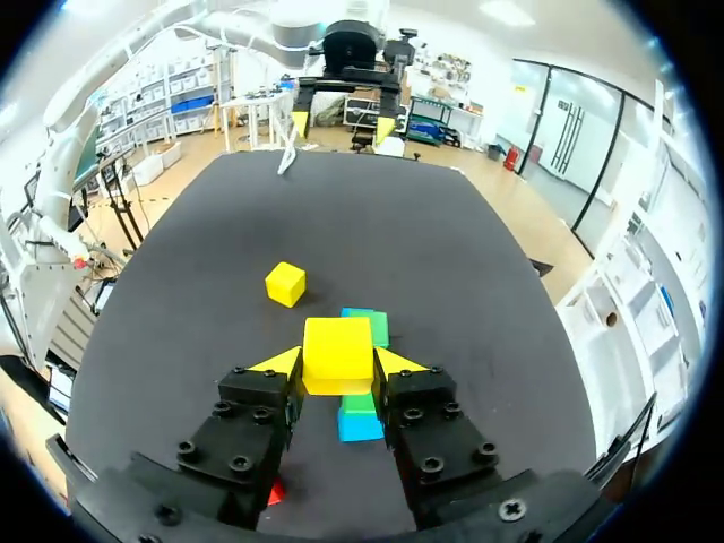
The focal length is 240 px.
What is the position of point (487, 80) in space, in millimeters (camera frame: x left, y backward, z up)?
(-2524, -2777, 3289)

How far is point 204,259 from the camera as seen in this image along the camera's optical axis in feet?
0.920

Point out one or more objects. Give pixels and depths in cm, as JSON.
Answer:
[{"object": "held yellow cube", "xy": [336, 350], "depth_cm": 9.4}]

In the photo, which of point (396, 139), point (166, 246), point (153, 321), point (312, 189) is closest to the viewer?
point (153, 321)

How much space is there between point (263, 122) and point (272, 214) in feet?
11.846

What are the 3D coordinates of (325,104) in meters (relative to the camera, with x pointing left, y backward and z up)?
(0.343, -3.229, 2.559)

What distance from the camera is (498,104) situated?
304.1 centimetres

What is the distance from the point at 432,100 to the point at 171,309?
13.757ft

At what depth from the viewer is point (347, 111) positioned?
3.020m

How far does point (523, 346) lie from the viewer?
8.84 inches

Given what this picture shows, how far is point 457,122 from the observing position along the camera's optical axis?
343.2 cm

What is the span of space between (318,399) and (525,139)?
488.3 cm

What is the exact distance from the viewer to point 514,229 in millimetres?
1880

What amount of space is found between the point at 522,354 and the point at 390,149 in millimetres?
2318

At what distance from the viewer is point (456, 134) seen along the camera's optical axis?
338.9 centimetres

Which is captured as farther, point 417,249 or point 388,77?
point 417,249

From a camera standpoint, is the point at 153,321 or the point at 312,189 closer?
the point at 153,321

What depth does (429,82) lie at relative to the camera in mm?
2979
